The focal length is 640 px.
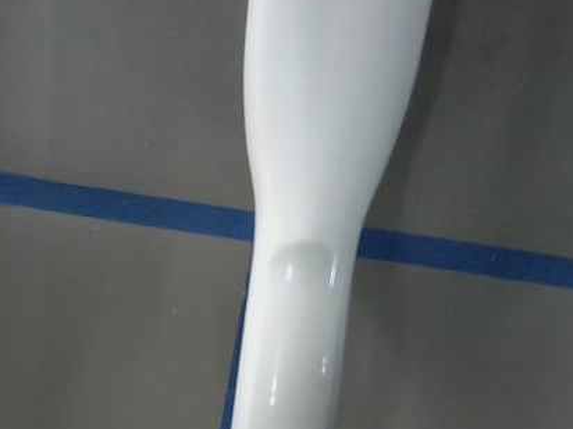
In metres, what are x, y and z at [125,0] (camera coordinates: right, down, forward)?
(-0.045, -0.060, 0.181)

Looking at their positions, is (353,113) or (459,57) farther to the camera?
(459,57)

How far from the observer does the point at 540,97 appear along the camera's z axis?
0.640 ft

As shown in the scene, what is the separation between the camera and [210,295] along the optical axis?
20.3 centimetres

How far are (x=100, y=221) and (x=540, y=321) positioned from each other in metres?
0.144

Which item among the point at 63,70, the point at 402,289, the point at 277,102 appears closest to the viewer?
the point at 277,102

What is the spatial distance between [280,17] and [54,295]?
0.393 ft

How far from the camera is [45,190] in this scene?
0.631 ft

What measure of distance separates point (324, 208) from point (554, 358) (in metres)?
0.120

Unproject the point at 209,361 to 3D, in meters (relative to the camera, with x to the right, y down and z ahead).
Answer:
(-0.025, 0.049, 0.209)

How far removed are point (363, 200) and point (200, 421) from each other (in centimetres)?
10.9

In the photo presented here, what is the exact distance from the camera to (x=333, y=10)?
0.131 m

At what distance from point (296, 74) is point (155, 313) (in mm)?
103

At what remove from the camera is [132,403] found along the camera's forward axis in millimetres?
211

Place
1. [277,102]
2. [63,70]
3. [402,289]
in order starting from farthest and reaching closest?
[402,289] > [63,70] > [277,102]

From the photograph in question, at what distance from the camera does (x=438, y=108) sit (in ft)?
0.636

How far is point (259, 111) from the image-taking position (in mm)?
138

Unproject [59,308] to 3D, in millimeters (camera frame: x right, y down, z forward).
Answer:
(-73, 30, 202)

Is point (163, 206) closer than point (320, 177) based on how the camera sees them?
No

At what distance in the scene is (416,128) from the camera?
19.5 centimetres

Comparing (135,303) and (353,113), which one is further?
(135,303)

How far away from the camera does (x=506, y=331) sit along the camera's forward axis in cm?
21.3

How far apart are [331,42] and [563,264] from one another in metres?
0.120
